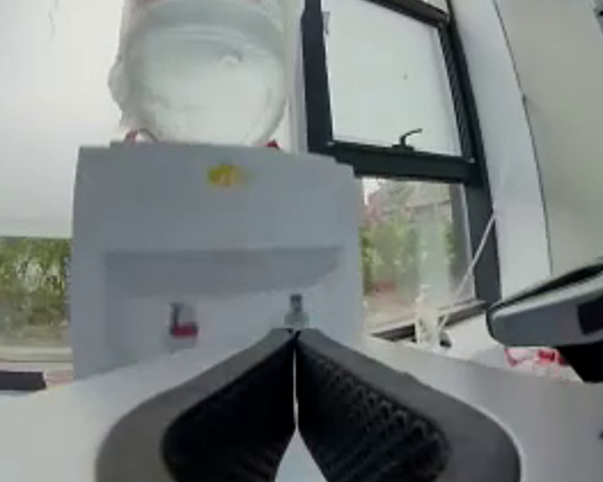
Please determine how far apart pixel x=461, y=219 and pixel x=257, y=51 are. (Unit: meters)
Looks like 1.419 m.
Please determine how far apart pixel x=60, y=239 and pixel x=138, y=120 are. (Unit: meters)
Looks like 0.647 m.
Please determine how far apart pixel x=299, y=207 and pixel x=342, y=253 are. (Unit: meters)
Looks like 0.073 m.
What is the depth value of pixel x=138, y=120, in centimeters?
About 35.3 cm.
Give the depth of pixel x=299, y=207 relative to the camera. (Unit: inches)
It's roughly 14.0 in from the lens.
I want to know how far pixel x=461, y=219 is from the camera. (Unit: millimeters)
That's 1553 mm.
